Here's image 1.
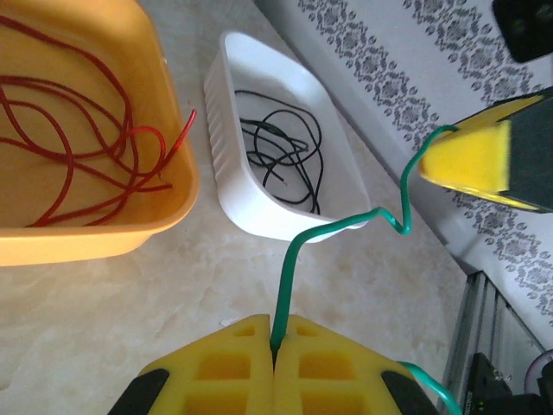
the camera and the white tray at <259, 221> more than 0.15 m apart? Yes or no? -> Yes
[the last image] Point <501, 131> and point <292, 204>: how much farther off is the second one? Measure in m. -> 0.230 m
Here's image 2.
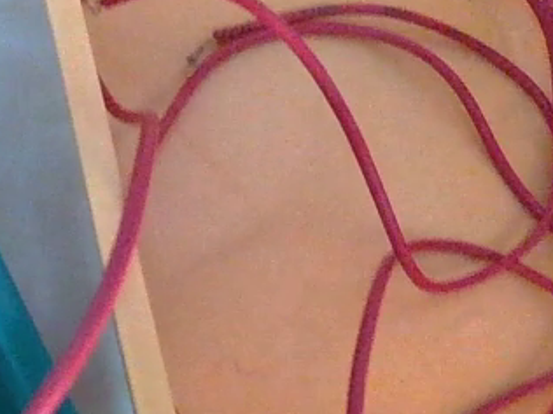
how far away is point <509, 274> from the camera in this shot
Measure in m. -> 0.201 m
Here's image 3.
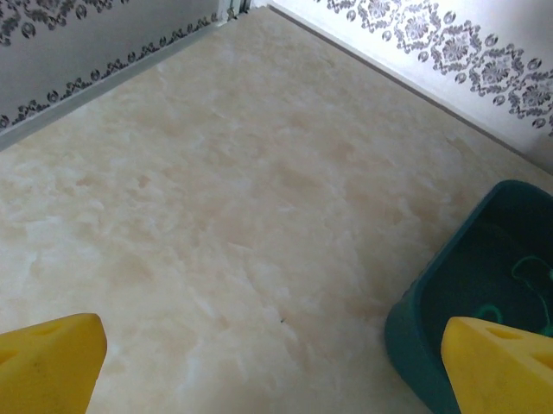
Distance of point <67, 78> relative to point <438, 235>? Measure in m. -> 0.443 m
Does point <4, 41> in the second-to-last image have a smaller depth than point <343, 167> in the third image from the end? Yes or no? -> Yes
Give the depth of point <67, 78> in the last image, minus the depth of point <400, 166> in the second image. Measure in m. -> 0.180 m
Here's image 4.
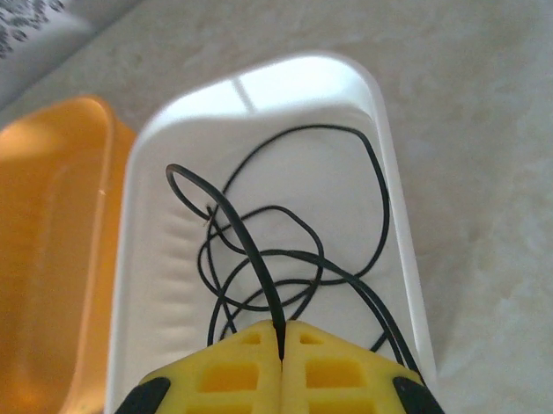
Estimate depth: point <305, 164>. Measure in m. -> 0.247 m
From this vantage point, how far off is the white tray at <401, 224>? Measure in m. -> 0.150 m
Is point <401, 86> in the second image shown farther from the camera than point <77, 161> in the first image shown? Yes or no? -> No
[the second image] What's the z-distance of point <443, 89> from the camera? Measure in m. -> 0.212 m
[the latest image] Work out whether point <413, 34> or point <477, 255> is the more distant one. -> Point <413, 34>
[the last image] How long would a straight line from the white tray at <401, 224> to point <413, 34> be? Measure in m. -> 0.169 m
